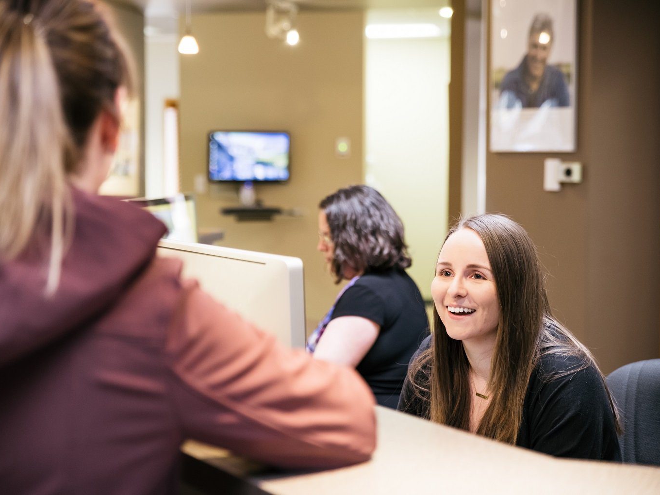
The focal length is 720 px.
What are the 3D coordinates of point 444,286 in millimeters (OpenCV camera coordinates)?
(260, 87, 1639)

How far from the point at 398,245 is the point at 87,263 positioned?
6.43ft

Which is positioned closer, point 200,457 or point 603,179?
point 200,457

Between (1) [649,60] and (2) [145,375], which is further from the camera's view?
(1) [649,60]

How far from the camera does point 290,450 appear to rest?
69 centimetres

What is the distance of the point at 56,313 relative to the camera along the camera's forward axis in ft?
1.86

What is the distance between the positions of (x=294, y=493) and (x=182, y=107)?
6.15m

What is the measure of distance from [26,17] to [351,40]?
591 cm

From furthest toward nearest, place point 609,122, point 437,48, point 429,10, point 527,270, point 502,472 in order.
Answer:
1. point 437,48
2. point 429,10
3. point 609,122
4. point 527,270
5. point 502,472

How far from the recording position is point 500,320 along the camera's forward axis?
1.57m

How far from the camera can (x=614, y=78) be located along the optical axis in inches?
133

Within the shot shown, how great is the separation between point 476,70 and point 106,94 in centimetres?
419

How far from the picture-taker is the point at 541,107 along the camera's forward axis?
3498 millimetres

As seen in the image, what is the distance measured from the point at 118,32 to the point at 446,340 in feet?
3.79

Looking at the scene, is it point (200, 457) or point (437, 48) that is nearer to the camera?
point (200, 457)

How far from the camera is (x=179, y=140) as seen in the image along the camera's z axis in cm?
658

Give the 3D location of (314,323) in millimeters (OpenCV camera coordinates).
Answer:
(-141, 697, 6608)

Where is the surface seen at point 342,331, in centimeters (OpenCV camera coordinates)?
(4, 25, 211)

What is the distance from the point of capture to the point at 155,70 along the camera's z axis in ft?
29.4

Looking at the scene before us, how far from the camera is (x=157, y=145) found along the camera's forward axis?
30.2 feet

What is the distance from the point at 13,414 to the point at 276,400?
228mm

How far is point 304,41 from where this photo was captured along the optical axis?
633 cm

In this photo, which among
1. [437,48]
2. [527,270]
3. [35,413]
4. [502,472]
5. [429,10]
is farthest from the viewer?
[437,48]
